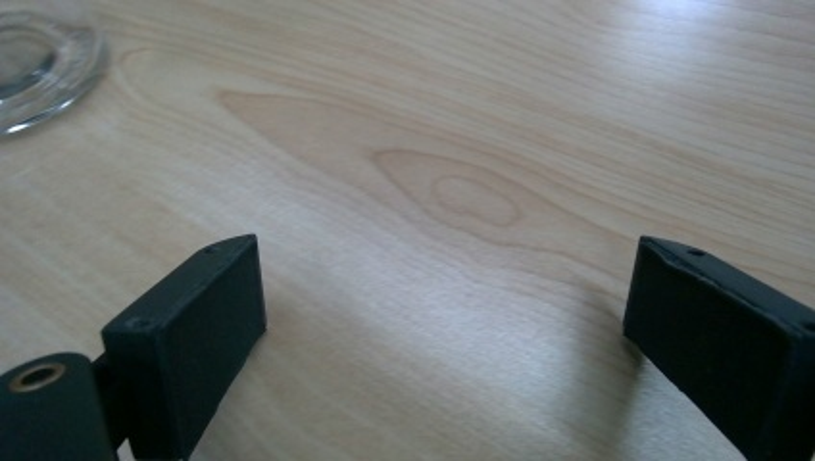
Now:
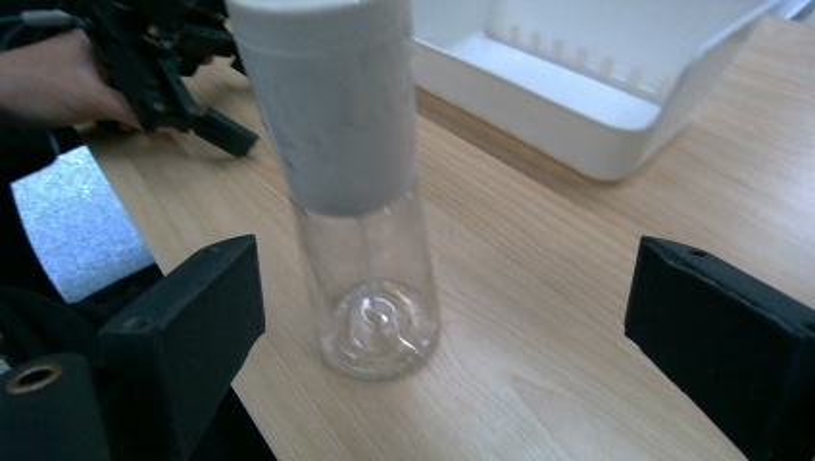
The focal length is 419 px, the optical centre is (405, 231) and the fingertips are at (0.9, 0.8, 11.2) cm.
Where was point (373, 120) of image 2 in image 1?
out of view
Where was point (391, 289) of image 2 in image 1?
[29, 23]
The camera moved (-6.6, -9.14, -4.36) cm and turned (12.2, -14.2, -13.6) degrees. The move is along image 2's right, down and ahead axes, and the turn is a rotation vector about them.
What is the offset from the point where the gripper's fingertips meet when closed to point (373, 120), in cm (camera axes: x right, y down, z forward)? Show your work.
Match in image 1: out of view, so can't triangulate
Depth by eye ≈ 10.8 cm
Right of the camera = (x − centre x) × depth ÷ focal length = (373 − 405) × 10.8 ÷ 419 = -0.8 cm
Down from the camera = (y − centre y) × depth ÷ focal length = (120 − 231) × 10.8 ÷ 419 = -2.9 cm
Offset = (right, down, depth) − fingertips = (-0.8, -2.9, 10.8) − (0.9, 0.8, 11.2) = (-1.7, -3.7, -0.4) cm
Between the fingers? no
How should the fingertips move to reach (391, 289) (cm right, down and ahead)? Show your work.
Match in image 1: (29, 23)
Lens distortion: small
With the camera's turn undone = (29, 23) rotated by (-12.2, 14.2, 13.6) degrees = (240, 93)
Disparity in y = 93 − 289 = -196 px
Pixels from centre = 93 − 231 = -138 px
Depth = (focal length × move down − pixels from centre × move ahead) ÷ disparity = (419 × (-9.14) − (-138) × (-4.36)) ÷ (-196) = (-3829.66 − 601.68) ÷ (-196) = -4431.34 ÷ (-196) = 22.6 cm
Right of the camera = (x − centre x) × depth ÷ focal length = (391 − 405) × 22.6 ÷ 419 = -0.8 cm
Down from the camera = (y − centre y) × depth ÷ focal length = (289 − 231) × 22.6 ÷ 419 = 3.1 cm
Offset = (right, down, depth) − fingertips = (-0.8, 3.1, 22.6) − (0.9, 0.8, 11.2) = (-1.7, 2.3, 11.4) cm
Between the fingers? no
